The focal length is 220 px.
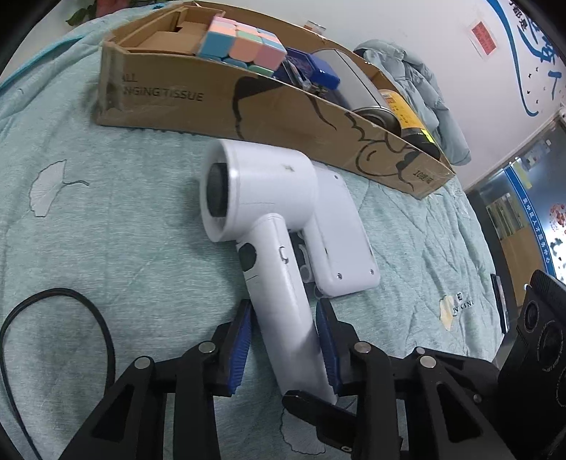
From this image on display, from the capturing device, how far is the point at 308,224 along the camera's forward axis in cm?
15.5

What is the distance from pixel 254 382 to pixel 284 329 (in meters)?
0.049

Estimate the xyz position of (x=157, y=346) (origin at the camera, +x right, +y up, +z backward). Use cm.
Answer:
(-7.4, -6.7, -10.3)

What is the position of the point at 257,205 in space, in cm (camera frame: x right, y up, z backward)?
(-1.4, 1.3, -11.9)

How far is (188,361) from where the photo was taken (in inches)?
2.59

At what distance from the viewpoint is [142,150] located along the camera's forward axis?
15.8 cm

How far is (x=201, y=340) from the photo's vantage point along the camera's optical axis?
116mm

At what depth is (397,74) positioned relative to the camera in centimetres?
51.3

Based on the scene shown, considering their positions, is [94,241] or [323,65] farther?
[323,65]

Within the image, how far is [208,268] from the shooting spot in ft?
0.461

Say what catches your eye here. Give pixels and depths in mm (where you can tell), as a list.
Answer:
- pastel cube (246, 41)
- long cardboard box (228, 103): 166 mm
- yellow-labelled jar (405, 110): 250 mm
- metal can (362, 92): 196 mm
- black cable (64, 292)
- white hair dryer (264, 208): 122 mm

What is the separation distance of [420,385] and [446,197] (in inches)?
19.96

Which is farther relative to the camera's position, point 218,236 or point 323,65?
point 323,65

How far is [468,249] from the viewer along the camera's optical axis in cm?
38.0

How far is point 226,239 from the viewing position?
127 millimetres

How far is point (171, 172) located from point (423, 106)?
0.752 m

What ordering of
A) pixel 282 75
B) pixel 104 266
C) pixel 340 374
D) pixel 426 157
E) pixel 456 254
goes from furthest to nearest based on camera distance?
1. pixel 456 254
2. pixel 426 157
3. pixel 282 75
4. pixel 104 266
5. pixel 340 374

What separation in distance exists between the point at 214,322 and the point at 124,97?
19.6 centimetres
